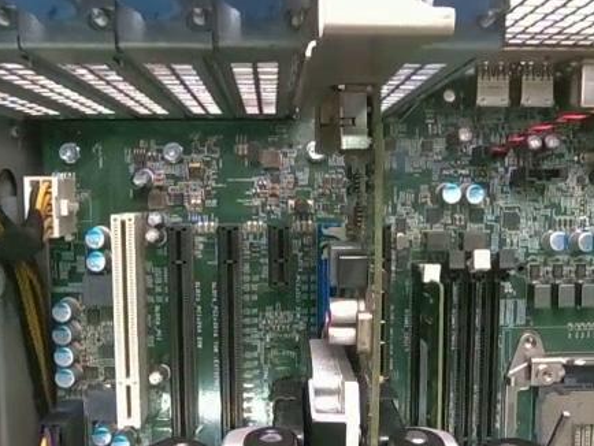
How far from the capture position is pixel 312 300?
0.227m

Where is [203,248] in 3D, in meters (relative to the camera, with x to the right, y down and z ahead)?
(-0.039, 0.011, 0.223)

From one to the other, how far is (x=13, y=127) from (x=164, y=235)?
2.78 inches

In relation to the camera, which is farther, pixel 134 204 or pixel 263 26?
pixel 134 204

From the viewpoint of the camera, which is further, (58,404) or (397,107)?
(58,404)

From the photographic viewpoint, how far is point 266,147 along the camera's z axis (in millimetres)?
223

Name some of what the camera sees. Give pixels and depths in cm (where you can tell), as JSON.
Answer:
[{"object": "motherboard", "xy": [233, 174], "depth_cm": 22.3}, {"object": "gpu", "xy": [377, 311]}]

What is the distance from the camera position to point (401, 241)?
8.89 inches

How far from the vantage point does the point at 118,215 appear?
0.209 m

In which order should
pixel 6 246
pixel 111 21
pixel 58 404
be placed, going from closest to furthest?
pixel 111 21
pixel 6 246
pixel 58 404

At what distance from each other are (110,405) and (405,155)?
16.1cm

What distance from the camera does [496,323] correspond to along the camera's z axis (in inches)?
8.87

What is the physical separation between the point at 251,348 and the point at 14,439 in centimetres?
9.7

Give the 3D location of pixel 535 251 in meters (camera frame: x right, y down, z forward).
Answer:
(0.102, 0.012, 0.229)

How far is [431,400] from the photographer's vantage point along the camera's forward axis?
228mm

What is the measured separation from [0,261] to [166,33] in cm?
11.7

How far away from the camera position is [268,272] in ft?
0.732

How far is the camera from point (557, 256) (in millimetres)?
230
